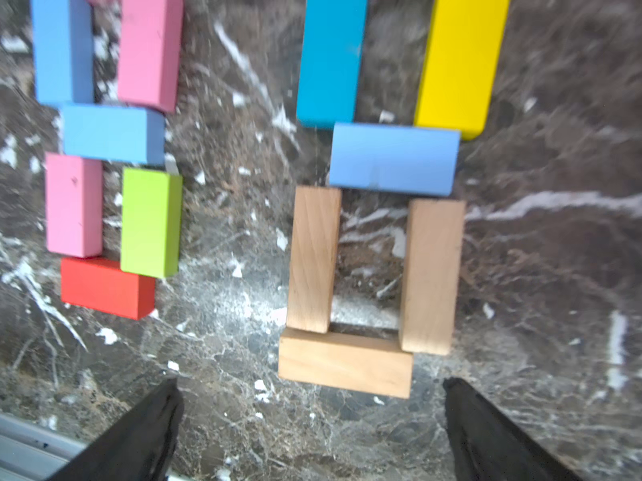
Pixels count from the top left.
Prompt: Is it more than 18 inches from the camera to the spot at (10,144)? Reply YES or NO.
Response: NO

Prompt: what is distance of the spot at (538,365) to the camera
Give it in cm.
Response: roughly 15.1 centimeters

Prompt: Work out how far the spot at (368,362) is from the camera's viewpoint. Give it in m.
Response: roughly 0.148 meters

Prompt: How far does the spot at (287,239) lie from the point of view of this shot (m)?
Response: roughly 0.165 meters

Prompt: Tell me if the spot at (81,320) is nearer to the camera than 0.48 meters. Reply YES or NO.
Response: YES

